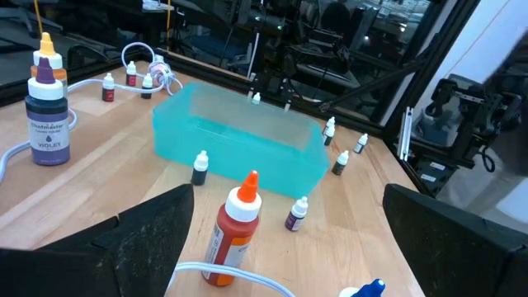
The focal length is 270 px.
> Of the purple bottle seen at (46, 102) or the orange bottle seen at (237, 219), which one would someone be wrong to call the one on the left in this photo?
The orange bottle.
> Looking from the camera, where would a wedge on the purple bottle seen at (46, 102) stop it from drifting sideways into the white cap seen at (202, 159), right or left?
Right.
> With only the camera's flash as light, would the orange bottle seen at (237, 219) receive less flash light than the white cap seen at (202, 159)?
No.
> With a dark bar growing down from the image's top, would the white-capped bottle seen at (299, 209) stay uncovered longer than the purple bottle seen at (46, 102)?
Yes.
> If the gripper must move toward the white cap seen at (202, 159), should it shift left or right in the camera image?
Left.
